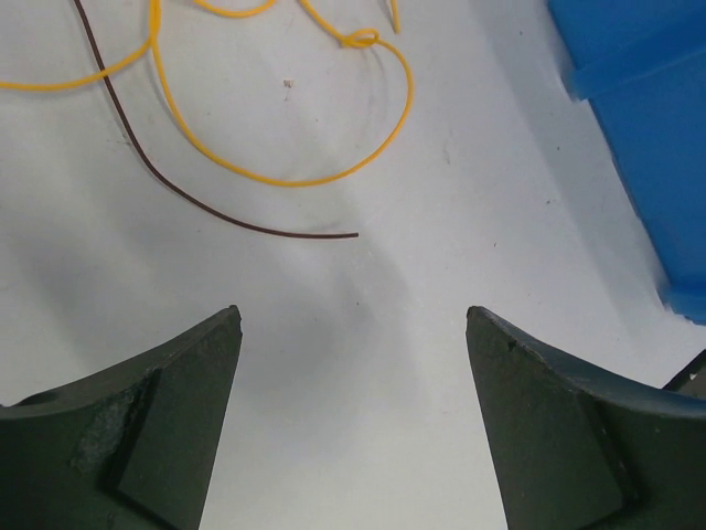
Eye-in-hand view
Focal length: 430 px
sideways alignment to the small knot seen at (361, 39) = 0.004 meters to the right
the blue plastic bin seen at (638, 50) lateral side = Right
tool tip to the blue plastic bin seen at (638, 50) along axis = 0.112 meters
